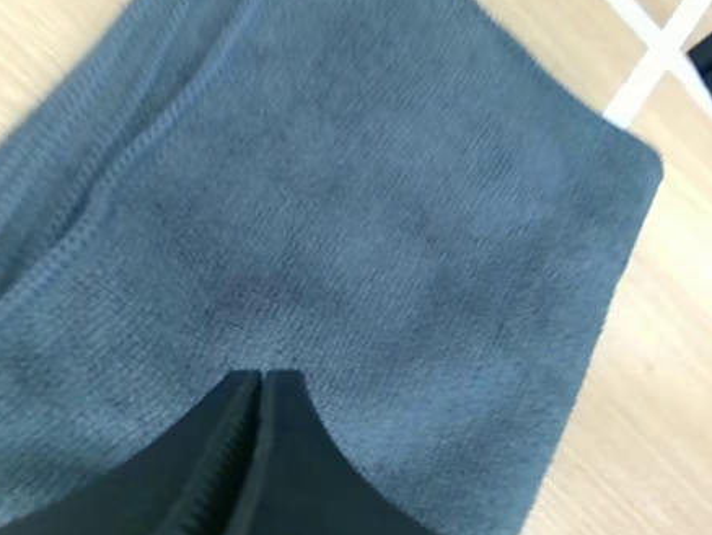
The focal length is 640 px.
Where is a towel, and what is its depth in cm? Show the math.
Position in the image: (308, 167)
Opposite edges: (50, 96), (526, 515)
Span in pixels = sqrt((526 - 50)^2 + (515 - 96)^2) = 634 px
True span ≈ 19.4 cm
Distance = focal length * true span / span in pixels = 640 * 19.4 / 634 = 19.6 cm
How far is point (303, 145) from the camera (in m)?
0.195
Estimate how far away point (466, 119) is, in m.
0.229
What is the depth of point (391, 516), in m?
0.065
